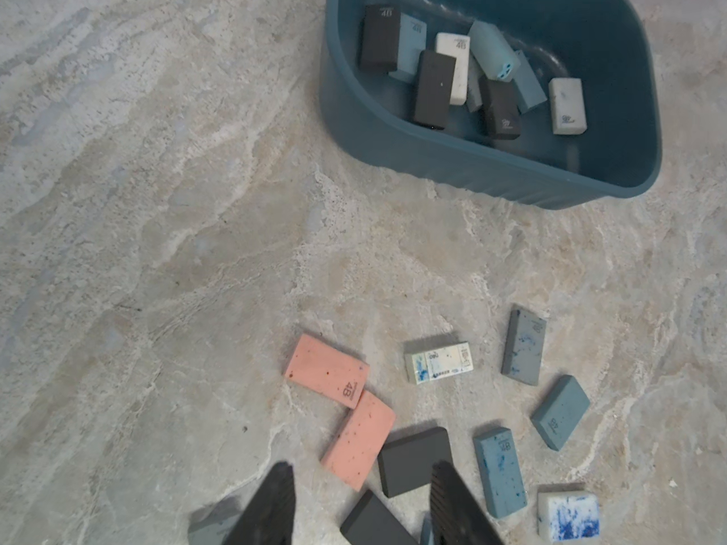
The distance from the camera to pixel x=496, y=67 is 26.7cm.
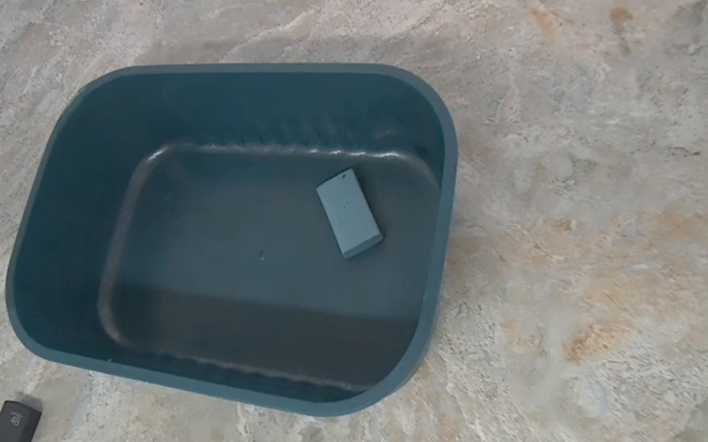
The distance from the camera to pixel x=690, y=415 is 24.9cm.
